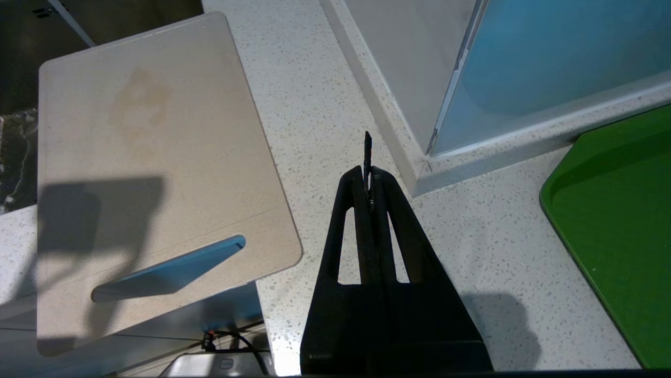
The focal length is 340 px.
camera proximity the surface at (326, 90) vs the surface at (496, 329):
The surface at (496, 329).
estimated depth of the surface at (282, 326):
30.4 cm.
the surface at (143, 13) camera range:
62.5 cm.
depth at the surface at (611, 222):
32.6 cm.
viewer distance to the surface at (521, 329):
29.4 cm.
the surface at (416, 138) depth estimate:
32.3 cm.
